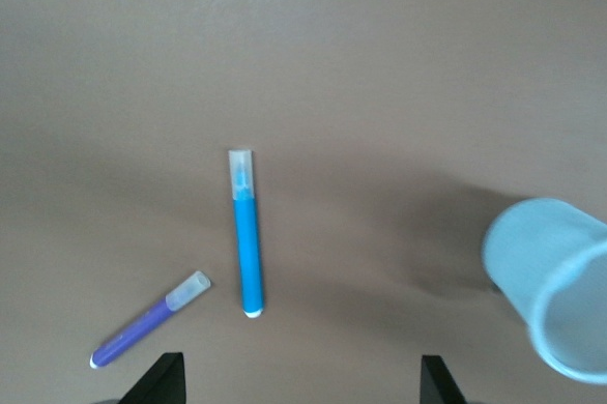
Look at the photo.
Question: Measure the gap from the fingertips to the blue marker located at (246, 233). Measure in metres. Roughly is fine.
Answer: The straight-line distance between the gripper tips and the blue marker located at (246, 233) is 0.15 metres.

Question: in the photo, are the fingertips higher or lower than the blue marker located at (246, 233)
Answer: In the photo, the fingertips appear lower than the blue marker located at (246, 233).

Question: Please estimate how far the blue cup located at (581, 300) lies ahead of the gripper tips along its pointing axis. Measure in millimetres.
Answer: Along where the gripper points, the separation between its tips and the blue cup located at (581, 300) is 118 millimetres.

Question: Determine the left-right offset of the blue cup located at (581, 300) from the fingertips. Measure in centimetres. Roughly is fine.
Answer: The lateral shift required before the jaws line up with the blue cup located at (581, 300) is 19 centimetres right.

